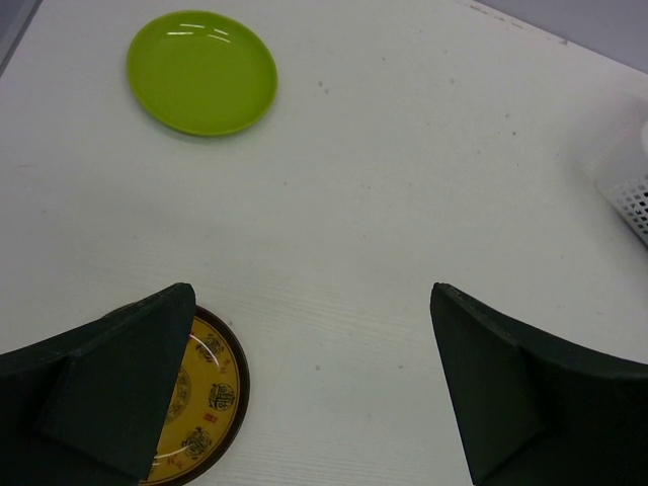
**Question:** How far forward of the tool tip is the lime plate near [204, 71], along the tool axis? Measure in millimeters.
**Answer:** Around 325 mm to go.

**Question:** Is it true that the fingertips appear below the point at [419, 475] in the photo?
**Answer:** No.

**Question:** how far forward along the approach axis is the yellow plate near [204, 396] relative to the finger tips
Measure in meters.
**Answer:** About 0.033 m along the axis.

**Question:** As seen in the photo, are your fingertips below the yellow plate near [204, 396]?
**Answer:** No.

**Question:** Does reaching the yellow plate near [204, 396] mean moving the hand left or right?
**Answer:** Left.

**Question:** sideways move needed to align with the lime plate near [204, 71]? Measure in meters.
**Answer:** That's 0.123 m to the left.

